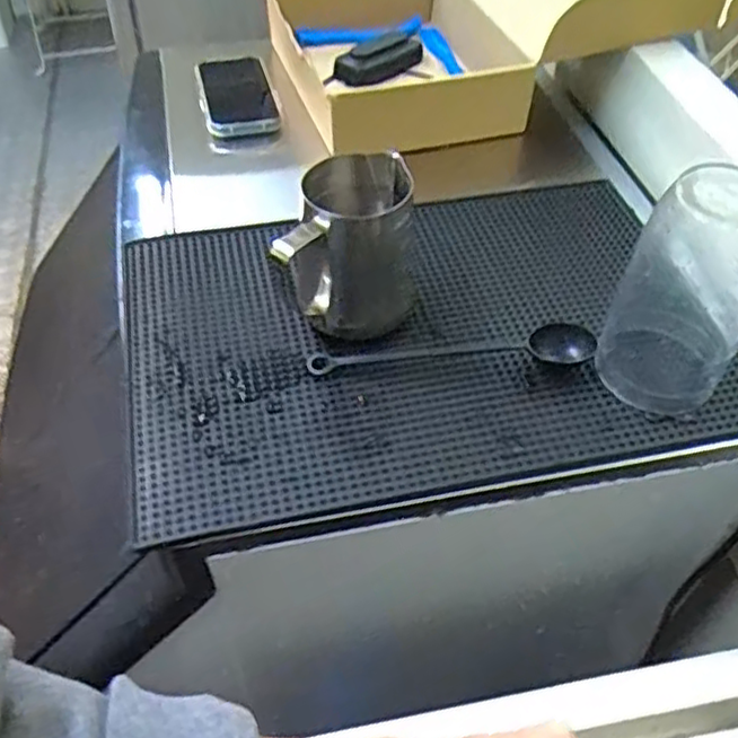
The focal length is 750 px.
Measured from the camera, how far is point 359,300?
0.55 meters

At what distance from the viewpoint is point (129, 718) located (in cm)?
31.3

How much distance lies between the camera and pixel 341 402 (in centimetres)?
52.8

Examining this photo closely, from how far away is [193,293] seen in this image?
0.60 metres

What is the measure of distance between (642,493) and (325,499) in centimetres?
22.3

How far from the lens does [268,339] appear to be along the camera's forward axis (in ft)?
1.85

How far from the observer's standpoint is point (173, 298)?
0.60 meters

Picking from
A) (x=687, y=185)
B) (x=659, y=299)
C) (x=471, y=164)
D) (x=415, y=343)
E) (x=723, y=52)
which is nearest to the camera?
(x=687, y=185)

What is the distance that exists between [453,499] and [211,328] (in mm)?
227

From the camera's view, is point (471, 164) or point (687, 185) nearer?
point (687, 185)

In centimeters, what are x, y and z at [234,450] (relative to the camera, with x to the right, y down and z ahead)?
(-8.9, 5.4, 49.7)

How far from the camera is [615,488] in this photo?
0.51 m

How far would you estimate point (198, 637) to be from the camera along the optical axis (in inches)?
20.88

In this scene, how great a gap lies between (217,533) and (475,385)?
0.21 m

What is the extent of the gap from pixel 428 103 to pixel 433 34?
9.09 inches

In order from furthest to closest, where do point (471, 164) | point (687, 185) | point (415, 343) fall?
point (471, 164), point (415, 343), point (687, 185)

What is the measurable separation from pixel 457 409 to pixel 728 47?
6.995 ft

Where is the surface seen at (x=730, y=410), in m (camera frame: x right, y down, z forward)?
(0.252, 0.029, 0.523)

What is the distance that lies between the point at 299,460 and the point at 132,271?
0.777ft

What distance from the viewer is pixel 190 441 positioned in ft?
1.63

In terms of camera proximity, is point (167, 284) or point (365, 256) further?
point (167, 284)

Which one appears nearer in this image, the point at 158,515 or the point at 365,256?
the point at 158,515

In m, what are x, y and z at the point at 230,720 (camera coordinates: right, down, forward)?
(-0.059, 0.151, 0.323)
